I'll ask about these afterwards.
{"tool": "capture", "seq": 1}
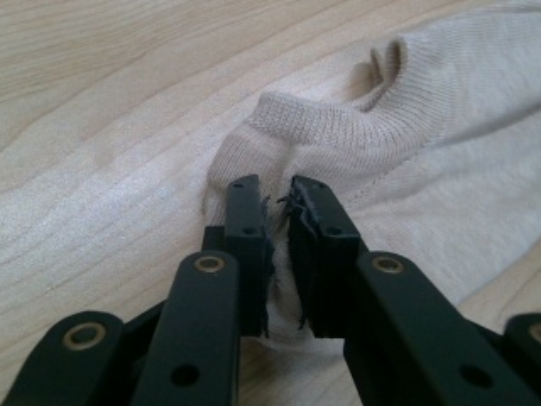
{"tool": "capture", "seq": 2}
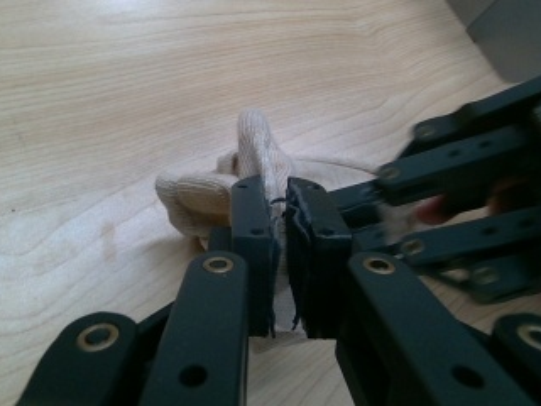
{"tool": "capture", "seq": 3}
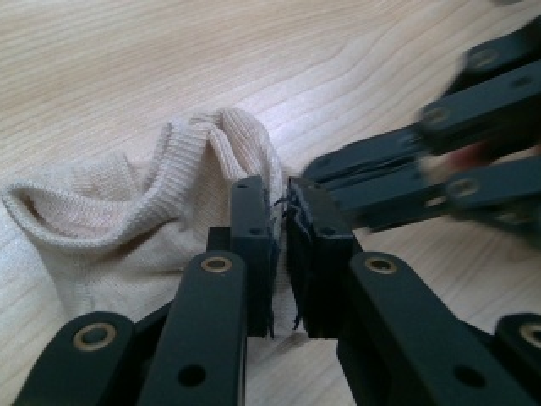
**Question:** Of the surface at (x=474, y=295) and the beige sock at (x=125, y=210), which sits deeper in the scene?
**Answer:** The surface at (x=474, y=295).

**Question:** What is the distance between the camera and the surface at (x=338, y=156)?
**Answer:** Approx. 11.2 centimeters.

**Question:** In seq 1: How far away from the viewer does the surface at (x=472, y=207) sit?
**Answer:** Approx. 11.2 centimeters.

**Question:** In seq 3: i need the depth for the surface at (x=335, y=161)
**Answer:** Approx. 11.1 centimeters.

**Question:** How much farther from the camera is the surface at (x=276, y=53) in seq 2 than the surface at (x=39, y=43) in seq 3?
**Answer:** 8.8 centimeters.

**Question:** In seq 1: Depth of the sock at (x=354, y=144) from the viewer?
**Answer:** Approx. 10.1 centimeters.

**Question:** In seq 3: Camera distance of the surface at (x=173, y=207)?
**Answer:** Approx. 9.2 centimeters.

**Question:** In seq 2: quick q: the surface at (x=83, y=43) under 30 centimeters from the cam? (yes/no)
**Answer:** Yes.

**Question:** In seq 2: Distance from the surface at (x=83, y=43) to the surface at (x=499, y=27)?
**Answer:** Approx. 28.6 centimeters.

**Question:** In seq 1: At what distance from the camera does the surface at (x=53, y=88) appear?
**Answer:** Approx. 10.6 centimeters.

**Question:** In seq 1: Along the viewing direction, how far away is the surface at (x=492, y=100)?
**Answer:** Approx. 11.8 centimeters.

